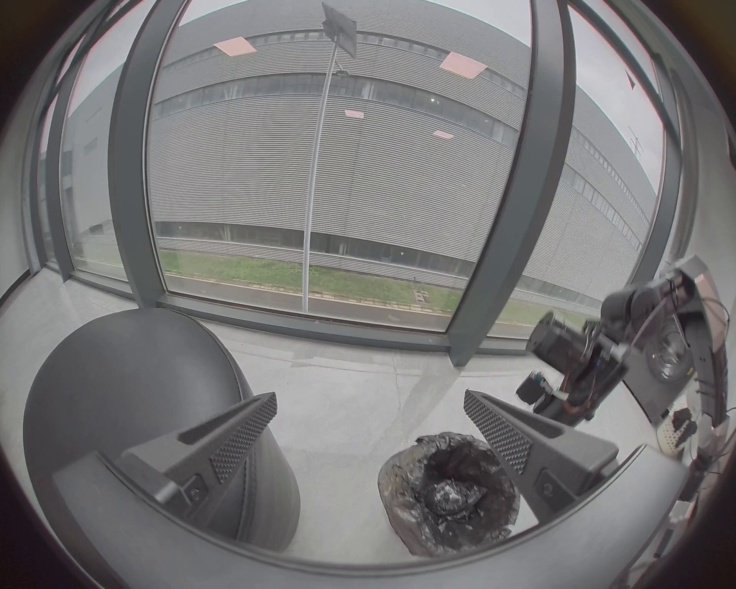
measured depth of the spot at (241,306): 781 mm
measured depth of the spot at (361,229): 632 mm
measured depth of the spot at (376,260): 696 mm
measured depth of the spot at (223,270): 694 mm
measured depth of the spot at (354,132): 476 mm
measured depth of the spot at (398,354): 801 mm
